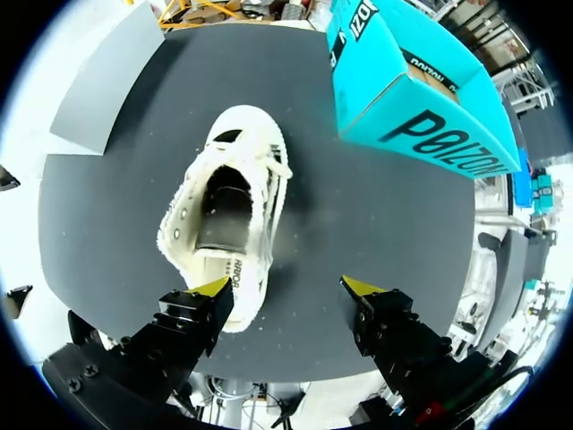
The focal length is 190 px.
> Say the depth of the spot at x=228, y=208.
Somewhere near 0.165 metres.
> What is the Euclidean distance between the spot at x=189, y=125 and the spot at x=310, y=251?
Straight line: 0.243 metres.
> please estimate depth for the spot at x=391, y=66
The camera is 0.106 metres from the spot at x=391, y=66.
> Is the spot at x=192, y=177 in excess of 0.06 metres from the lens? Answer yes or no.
yes
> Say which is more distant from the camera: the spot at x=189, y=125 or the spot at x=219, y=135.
The spot at x=189, y=125, by depth.
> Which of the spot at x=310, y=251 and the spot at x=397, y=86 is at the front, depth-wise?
I'd say the spot at x=397, y=86.
